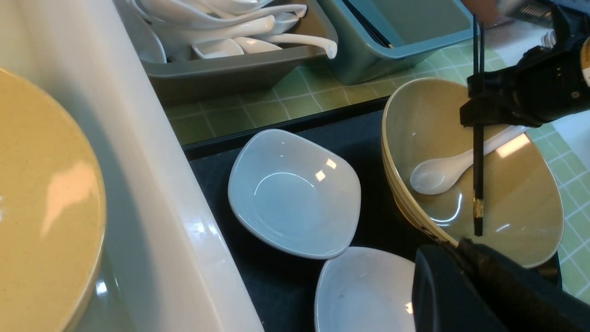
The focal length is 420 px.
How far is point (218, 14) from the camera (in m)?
0.414
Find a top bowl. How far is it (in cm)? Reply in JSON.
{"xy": [425, 133], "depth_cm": 49.1}
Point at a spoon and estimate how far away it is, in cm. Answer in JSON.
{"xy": [437, 173], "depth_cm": 48.2}
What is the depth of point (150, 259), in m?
0.256
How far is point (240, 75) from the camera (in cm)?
40.8
